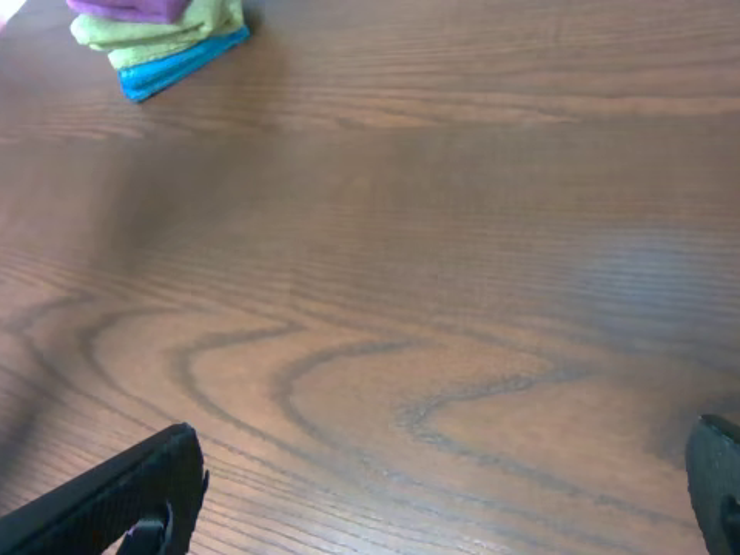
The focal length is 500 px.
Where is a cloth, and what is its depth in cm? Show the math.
Location: (148, 77)
Edges: (122, 88), (227, 50)
Size in pixels = √((227 − 122)² + (88 − 50)²) = 112 px
Actual size ≈ 12.0 cm
Distance = focal length × actual size ÷ size in pixels = 500 × 12.0 ÷ 112 = 53.6 cm
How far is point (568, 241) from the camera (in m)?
0.313
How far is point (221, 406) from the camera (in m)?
0.339
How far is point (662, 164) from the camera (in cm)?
31.8
